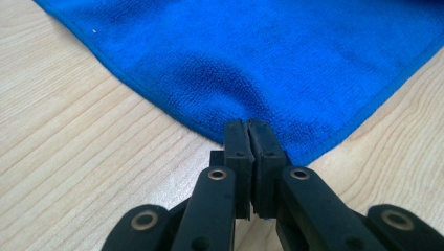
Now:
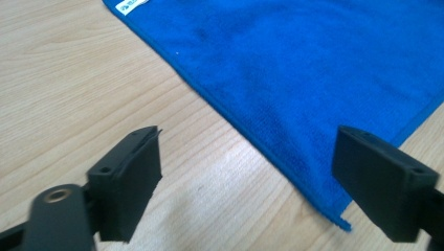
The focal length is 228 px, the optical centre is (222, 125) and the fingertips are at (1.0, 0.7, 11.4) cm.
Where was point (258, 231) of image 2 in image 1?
out of view
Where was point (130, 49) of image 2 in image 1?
[56, 48]
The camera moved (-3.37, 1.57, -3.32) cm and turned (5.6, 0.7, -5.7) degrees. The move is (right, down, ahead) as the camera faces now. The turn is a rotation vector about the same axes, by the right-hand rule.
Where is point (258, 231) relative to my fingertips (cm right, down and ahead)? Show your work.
In image 1: out of view, so can't triangulate
Estimated depth ~ 12.1 cm
Right of the camera = (x - centre x) * depth / focal length = (258 - 222) * 12.1 / 228 = 1.9 cm
Down from the camera = (y - centre y) * depth / focal length = (231 - 125) * 12.1 / 228 = 5.6 cm
Offset = (right, down, depth) - fingertips = (1.9, 5.6, 12.1) - (1.0, 0.7, 11.4) = (0.9, 4.9, 0.7) cm
Between the fingers? no
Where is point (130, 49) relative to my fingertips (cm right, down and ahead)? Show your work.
In image 1: (56, 48)
Lens distortion: small
With the camera's turn undone = (56, 48) rotated by (-5.6, -0.7, 5.7) degrees = (64, 56)
Parallax in x = 64 - 130 = -66 px
Pixels from centre = 64 - 222 = -158 px
Depth = (focal length * move right - pixels from centre * move ahead) / parallax = (228 * (-3.37) - (-158) * (-3.32)) / (-66) = (-768.36 - 524.56) / (-66) = -1292.92 / (-66) = 19.6 cm
Right of the camera = (x - centre x) * depth / focal length = (130 - 222) * 19.6 / 228 = -7.9 cm
Down from the camera = (y - centre y) * depth / focal length = (49 - 125) * 19.6 / 228 = -6.5 cm
Offset = (right, down, depth) - fingertips = (-7.9, -6.5, 19.6) - (1.0, 0.7, 11.4) = (-8.9, -7.2, 8.2) cm
Between the fingers? no
